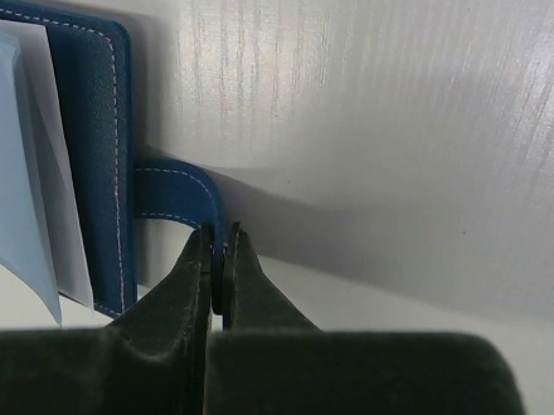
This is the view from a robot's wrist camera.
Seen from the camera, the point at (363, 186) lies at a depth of 13 centimetres.
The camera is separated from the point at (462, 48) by 10 centimetres.
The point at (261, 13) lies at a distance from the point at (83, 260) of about 9 centimetres.
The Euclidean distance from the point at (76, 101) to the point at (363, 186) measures 8 centimetres.
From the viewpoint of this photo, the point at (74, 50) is 12 centimetres away.
